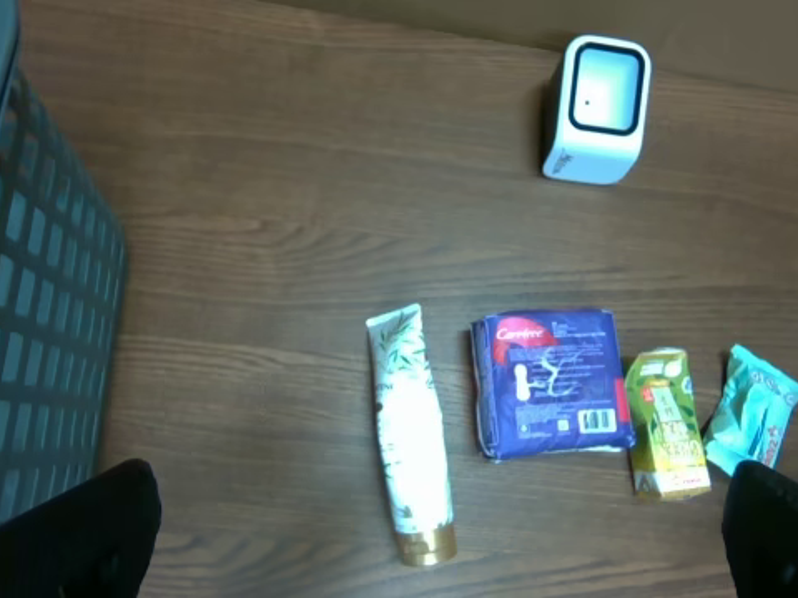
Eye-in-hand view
> After a quarter turn counterclockwise, is the pale green tissue packet at x=760, y=391 above or below the white tube?
Above.
> Measuring how far the pale green tissue packet at x=760, y=391 is from the white tube, with the tape's end hooked on the white tube, which way does the tape run across the photo: left or right?
Right.
> If arms enter from the left and right edges of the photo and the nearer arm always does the grasp, should the right arm take the grey basket at x=15, y=256?
No.
